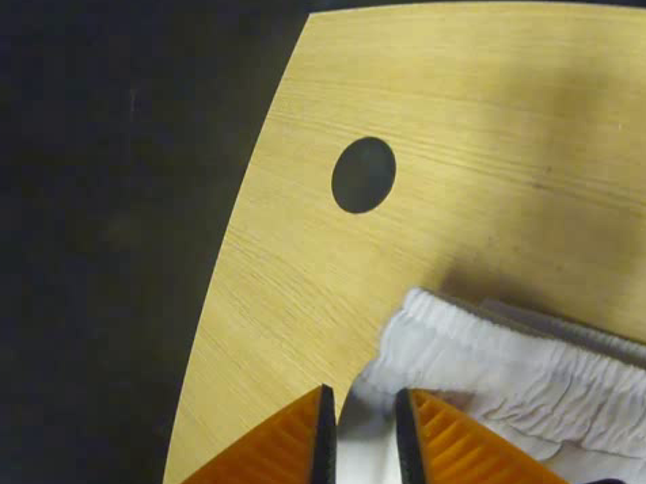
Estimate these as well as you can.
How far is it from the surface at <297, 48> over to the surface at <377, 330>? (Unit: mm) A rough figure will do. 314 mm
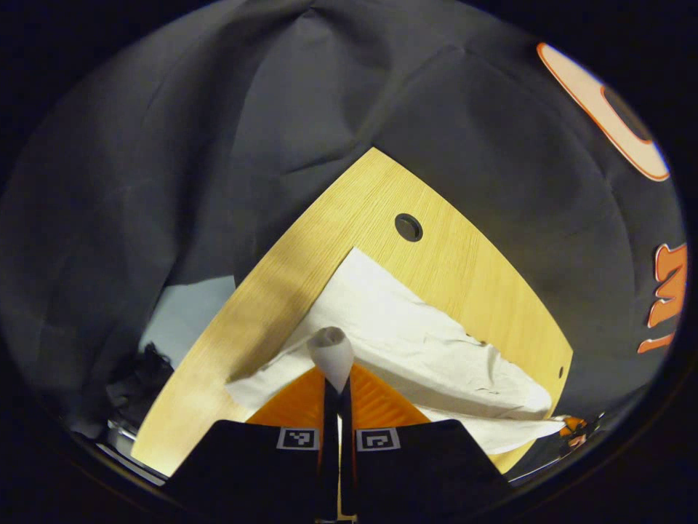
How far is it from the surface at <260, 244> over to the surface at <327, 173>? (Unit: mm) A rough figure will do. 251 mm
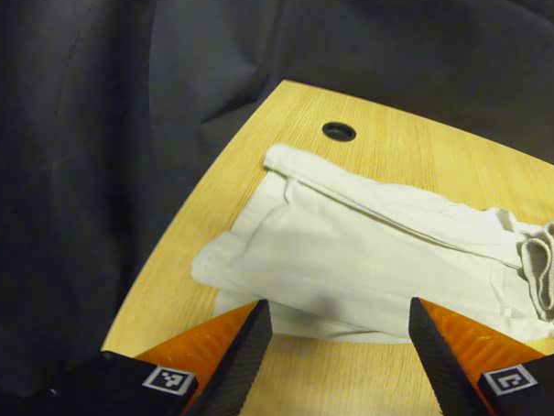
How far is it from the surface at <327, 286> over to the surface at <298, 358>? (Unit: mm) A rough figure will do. 91 mm
